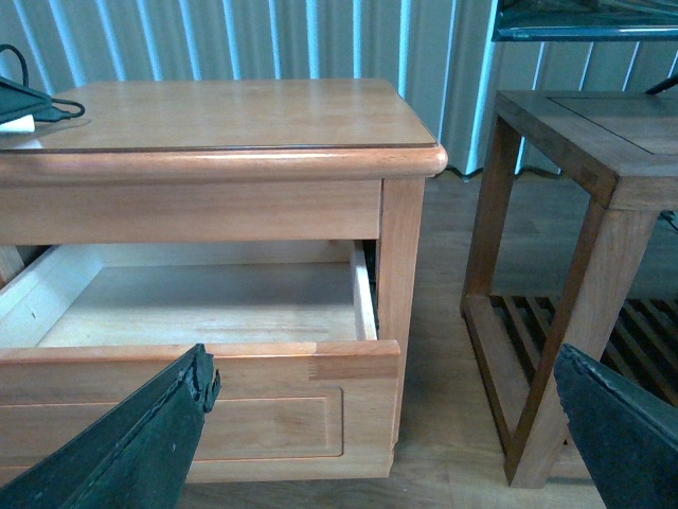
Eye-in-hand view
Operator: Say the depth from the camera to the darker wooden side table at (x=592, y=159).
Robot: roughly 40.5 cm
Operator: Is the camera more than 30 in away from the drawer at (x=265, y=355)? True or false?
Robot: false
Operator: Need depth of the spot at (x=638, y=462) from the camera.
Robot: roughly 7.4 cm
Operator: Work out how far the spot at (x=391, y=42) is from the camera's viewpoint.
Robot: roughly 144.5 cm
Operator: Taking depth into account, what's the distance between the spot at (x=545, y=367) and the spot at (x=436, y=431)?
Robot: roughly 25.5 cm
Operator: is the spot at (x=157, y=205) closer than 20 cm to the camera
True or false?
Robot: false
